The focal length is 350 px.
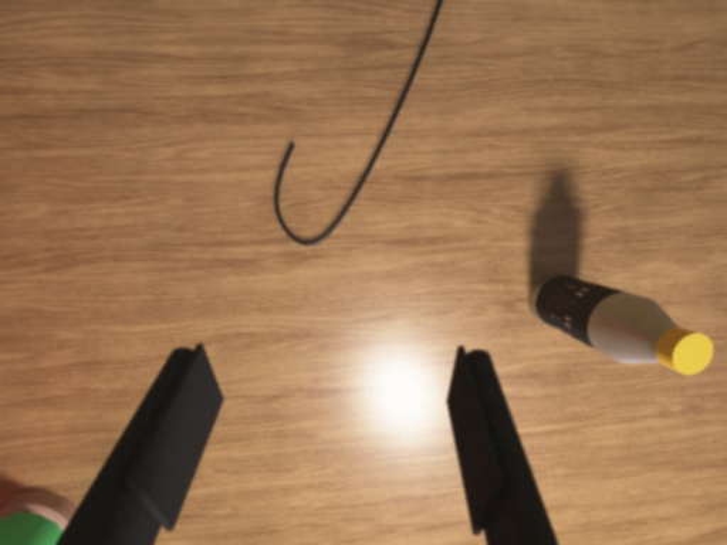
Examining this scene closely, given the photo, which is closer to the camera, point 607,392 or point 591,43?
point 591,43

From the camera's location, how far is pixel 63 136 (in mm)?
322

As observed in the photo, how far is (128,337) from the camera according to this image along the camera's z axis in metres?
0.360

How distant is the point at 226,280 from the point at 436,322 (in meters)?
0.228

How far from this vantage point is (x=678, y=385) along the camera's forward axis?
0.433 m

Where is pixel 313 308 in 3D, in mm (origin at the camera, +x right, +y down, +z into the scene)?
(-53, 38, 373)

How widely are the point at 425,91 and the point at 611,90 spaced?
0.195 meters

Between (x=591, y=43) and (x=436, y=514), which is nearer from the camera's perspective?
(x=591, y=43)

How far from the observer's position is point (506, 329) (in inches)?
15.67

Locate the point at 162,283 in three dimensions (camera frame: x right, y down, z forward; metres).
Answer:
(-0.202, 0.011, 0.354)

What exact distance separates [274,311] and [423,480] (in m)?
0.273

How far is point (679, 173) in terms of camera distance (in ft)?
1.259

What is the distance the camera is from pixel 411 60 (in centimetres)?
33.8

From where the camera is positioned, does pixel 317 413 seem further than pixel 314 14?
Yes

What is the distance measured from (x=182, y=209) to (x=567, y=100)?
15.81 inches

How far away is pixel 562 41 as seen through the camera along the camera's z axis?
0.348 m

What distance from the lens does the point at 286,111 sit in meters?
0.336
